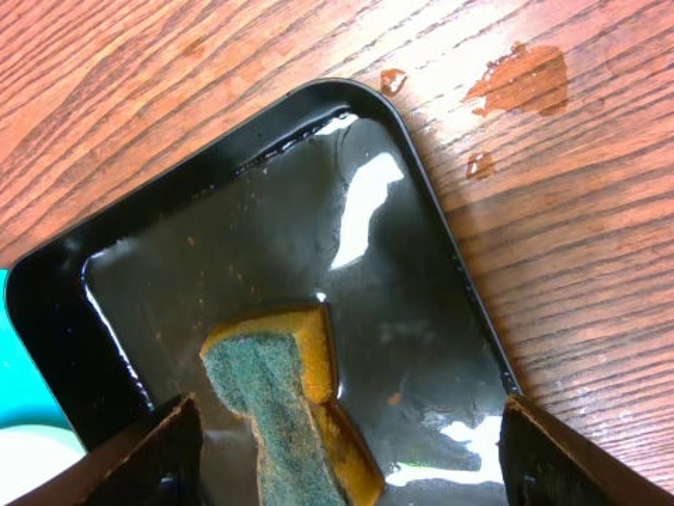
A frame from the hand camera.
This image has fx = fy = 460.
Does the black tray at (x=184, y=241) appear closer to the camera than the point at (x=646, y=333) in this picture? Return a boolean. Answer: False
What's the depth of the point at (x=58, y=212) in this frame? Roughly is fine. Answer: 23 centimeters
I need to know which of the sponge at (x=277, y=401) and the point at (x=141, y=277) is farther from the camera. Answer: The point at (x=141, y=277)
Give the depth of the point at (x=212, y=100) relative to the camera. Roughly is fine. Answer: 19 centimeters
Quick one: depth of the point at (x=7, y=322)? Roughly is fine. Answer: 25 centimeters
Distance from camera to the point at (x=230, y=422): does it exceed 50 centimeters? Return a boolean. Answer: False
